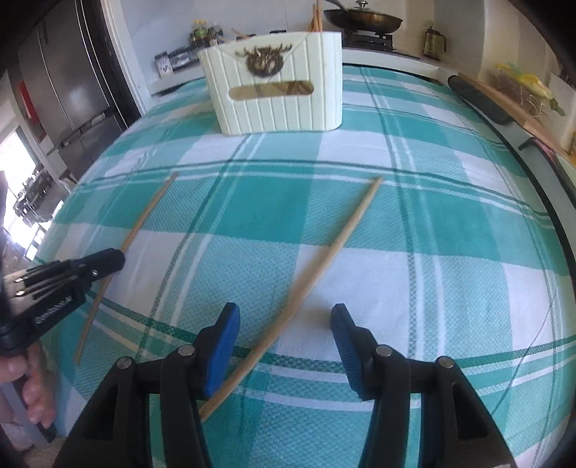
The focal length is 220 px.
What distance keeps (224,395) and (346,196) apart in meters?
0.170

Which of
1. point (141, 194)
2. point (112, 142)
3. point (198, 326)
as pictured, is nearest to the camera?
point (198, 326)

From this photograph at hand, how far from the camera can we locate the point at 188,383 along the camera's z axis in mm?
59

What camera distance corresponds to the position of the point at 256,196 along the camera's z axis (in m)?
0.186

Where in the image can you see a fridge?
(68, 90)

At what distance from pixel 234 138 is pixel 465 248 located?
10.97 inches

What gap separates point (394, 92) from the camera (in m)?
0.322

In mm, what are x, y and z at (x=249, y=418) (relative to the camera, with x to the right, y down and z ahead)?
(-19, 94, 95)

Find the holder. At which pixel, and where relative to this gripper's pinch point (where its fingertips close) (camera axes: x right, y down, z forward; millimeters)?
[277, 97], offset (-9, -206, 75)

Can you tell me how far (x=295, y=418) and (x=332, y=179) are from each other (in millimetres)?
184

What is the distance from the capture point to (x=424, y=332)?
0.357 ft

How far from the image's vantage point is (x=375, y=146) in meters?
0.213

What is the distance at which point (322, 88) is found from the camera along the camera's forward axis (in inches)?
7.40

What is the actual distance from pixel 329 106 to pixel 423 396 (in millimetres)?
265

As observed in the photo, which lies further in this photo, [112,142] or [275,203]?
[112,142]

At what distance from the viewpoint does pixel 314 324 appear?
0.403 ft

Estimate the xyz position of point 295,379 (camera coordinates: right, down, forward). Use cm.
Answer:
(0.6, 7.1, 10.6)

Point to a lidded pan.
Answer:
(364, 18)

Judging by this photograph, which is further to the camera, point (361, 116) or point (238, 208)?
point (361, 116)

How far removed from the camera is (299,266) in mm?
144
